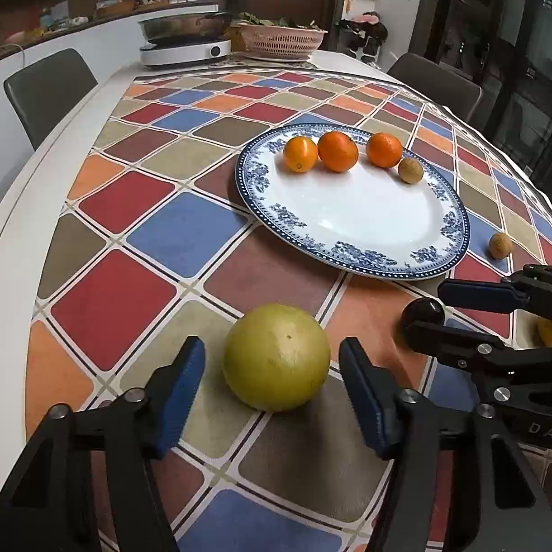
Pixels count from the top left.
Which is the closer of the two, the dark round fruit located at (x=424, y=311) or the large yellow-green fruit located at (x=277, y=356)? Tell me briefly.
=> Looks like the large yellow-green fruit.
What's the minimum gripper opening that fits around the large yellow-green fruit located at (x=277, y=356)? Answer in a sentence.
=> My estimate is 1.8 inches.
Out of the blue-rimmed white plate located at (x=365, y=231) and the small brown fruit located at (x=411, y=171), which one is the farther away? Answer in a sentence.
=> The small brown fruit is deeper.
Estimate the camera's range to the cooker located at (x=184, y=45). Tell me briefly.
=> Around 18.4 inches.
